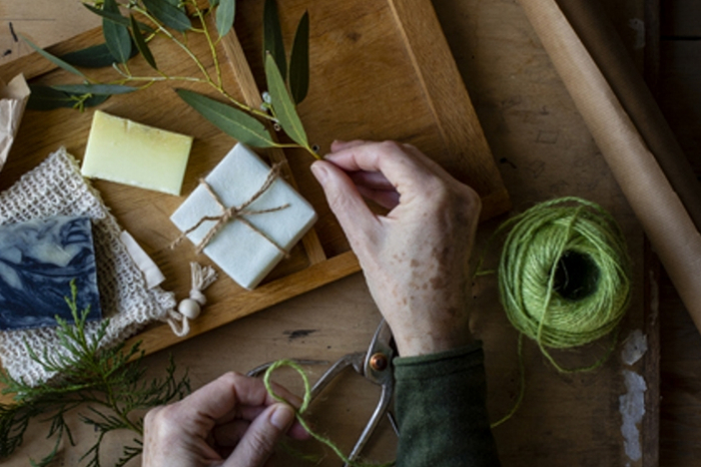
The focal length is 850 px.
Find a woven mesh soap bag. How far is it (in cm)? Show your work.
Pixel: (108, 251)
Endpoints: (17, 182), (101, 342)
Span in the image = sqrt((101 - 17)^2 + (342 - 182)^2) = 181 px
Physical span: about 12.5 cm
Depth = focal length * physical span / span in the image = 850 * 12.5 / 181 = 58.7 cm
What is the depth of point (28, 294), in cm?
57.3
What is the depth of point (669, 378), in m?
0.63
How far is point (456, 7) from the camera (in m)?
0.62
